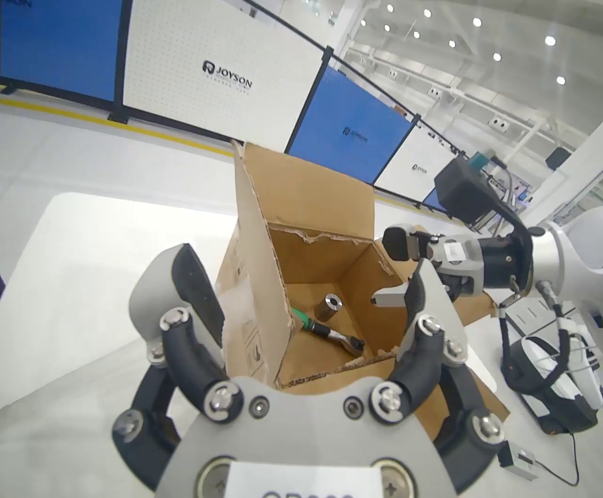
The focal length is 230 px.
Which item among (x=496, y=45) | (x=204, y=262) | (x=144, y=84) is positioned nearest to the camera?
(x=204, y=262)

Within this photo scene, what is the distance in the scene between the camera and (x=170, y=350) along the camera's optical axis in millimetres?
69

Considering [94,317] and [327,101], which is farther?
[327,101]

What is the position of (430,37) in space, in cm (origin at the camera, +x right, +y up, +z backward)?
(273.2, 468.2, -459.6)

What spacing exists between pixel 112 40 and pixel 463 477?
2.44 meters

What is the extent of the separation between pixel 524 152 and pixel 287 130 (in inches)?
225.97

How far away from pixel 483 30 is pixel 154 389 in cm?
662.8

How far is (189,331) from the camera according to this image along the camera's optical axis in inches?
2.94

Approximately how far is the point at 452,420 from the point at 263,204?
13.30 inches

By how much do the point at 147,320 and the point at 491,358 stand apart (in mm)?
2486

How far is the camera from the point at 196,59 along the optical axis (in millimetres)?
1623

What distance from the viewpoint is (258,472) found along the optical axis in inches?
1.85

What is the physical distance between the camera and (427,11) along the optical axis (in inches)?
159.78

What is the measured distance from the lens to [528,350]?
1572 mm

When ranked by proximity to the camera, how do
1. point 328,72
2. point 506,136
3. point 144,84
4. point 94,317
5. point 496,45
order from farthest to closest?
point 506,136
point 496,45
point 328,72
point 144,84
point 94,317

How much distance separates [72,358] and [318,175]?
445mm

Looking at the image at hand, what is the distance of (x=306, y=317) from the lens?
44.2cm

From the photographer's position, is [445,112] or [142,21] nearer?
[142,21]

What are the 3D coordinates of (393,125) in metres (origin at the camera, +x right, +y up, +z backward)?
(1.003, 1.435, -2.561)

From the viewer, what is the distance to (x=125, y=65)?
1507mm

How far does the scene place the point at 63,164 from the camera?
119.9 cm

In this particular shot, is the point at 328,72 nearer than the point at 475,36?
Yes

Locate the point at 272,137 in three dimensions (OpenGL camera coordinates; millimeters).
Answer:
(-344, 1131, -2253)
